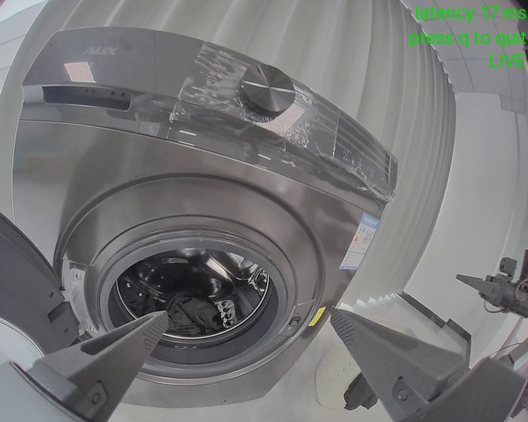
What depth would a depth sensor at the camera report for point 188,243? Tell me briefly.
Roughly 18.8 centimetres from the viewpoint.
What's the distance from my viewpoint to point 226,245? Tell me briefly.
Maybe 20.7 centimetres.
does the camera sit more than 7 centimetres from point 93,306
Yes
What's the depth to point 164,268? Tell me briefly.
About 49.3 centimetres.
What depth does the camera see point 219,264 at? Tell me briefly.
Close to 54.4 centimetres.
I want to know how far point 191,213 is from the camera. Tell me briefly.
Its depth is about 18.6 centimetres.
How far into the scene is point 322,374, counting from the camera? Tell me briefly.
That's 53.1 centimetres.
